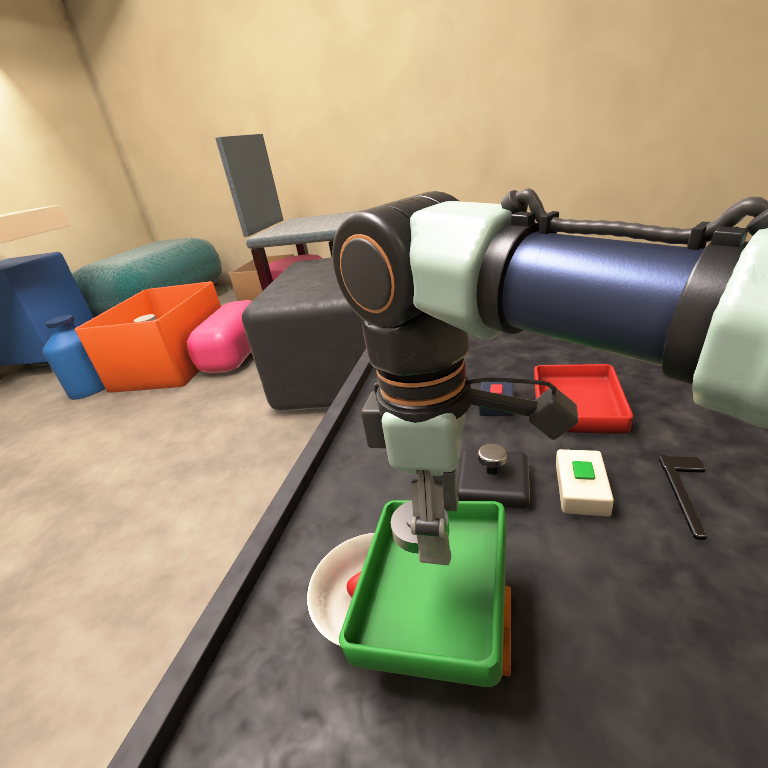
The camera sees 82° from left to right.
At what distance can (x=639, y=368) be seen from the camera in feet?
2.84

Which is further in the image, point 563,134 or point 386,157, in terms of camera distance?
point 386,157

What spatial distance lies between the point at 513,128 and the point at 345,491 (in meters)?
2.56

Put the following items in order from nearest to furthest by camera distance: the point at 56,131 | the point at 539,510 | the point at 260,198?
the point at 539,510, the point at 260,198, the point at 56,131

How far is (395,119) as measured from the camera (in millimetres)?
2615

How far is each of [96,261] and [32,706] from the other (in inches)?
100.92

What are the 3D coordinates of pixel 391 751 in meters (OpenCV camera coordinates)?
(0.007, 0.322, 0.385)

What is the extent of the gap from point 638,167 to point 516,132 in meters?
0.70

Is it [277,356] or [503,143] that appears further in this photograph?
[503,143]

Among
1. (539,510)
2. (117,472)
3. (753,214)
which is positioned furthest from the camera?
(117,472)

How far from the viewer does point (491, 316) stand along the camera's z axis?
21.9 centimetres

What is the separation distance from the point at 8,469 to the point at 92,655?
103.8 cm

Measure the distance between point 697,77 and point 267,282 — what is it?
2400 mm

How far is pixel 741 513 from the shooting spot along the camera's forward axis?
54.4 centimetres

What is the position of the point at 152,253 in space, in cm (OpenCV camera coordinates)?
(-142.8, -80.5, 271.1)

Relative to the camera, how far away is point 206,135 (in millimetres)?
2924

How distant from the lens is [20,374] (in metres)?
2.41

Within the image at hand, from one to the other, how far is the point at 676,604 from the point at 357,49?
9.733 ft

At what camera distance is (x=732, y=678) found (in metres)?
0.40

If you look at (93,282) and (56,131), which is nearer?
(93,282)

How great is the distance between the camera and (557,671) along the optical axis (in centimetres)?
42.1

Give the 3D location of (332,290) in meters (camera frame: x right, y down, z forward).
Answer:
(-0.174, -0.316, 1.487)

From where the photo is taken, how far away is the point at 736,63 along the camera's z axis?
2.15 meters
